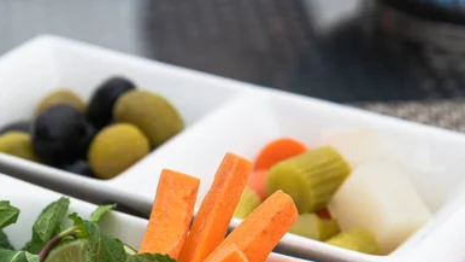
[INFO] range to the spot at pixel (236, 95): 59.8 cm
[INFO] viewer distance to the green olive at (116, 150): 55.8 cm
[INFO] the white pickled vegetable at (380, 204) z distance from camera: 51.9 cm
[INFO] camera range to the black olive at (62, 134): 56.1 cm
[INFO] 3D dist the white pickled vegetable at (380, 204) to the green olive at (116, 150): 10.9 cm
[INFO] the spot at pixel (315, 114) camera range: 58.0 cm
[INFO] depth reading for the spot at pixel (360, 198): 52.7 cm
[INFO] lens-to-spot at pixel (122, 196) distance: 52.0 cm
